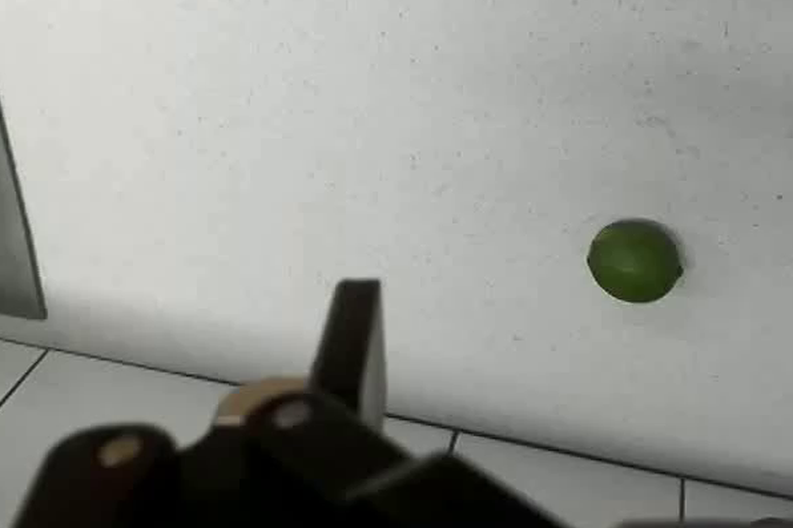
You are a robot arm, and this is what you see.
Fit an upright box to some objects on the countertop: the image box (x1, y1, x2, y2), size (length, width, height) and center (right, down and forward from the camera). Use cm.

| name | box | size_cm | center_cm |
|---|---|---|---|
| green lime | [587, 219, 684, 303] | [6.5, 3.8, 5.2] | [17.3, -0.6, 69.6] |

